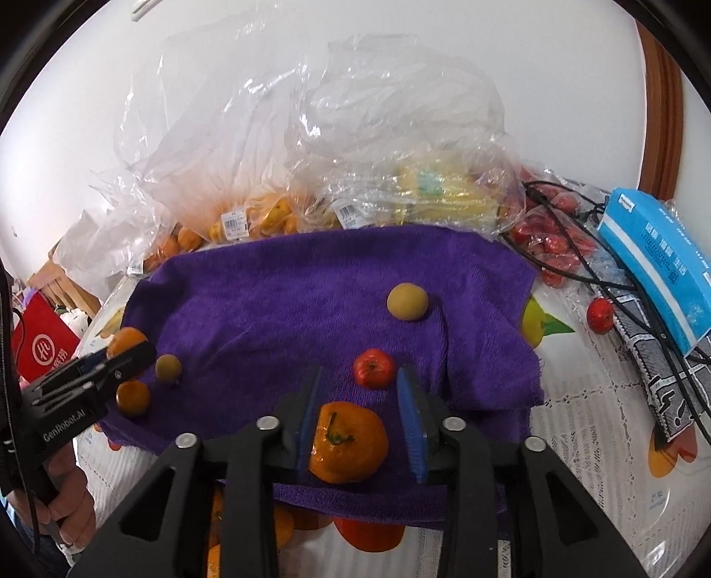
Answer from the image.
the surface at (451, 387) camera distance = 15 cm.
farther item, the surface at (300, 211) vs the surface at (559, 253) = The surface at (300, 211).
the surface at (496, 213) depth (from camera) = 18 cm.
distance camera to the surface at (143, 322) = 22 cm.
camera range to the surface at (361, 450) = 11 cm.
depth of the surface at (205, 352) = 21 cm.
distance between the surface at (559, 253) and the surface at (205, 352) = 32 cm.
